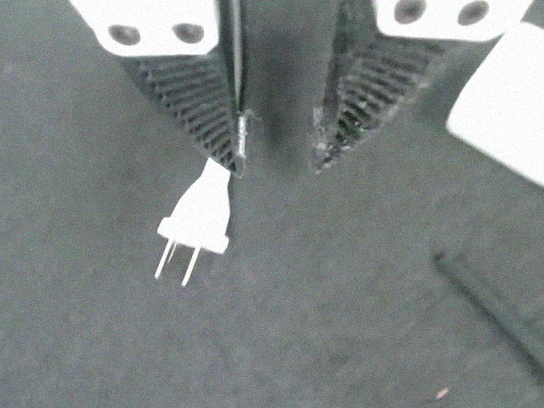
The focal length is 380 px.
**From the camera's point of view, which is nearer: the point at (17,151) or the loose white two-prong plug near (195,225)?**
the loose white two-prong plug near (195,225)

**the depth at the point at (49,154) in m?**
0.18 metres

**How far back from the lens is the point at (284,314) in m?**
0.14 metres

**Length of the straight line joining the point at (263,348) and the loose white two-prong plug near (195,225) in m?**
0.05 metres

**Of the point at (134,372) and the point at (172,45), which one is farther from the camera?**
the point at (134,372)

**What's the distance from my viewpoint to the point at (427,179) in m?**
0.13 metres

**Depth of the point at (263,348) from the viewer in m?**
0.13 metres

